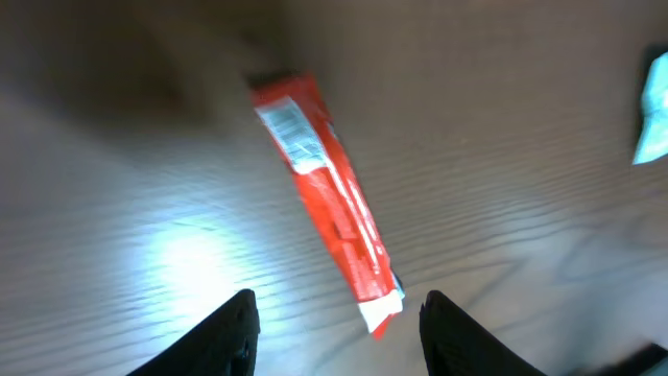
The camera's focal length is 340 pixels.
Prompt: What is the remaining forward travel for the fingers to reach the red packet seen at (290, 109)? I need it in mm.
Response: Approximately 69 mm.

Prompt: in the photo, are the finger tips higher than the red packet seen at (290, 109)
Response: No.

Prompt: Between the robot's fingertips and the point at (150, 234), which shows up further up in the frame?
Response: In the frame, the point at (150, 234) appears further up.

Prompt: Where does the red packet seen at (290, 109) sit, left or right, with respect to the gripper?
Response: Left for the red packet seen at (290, 109).

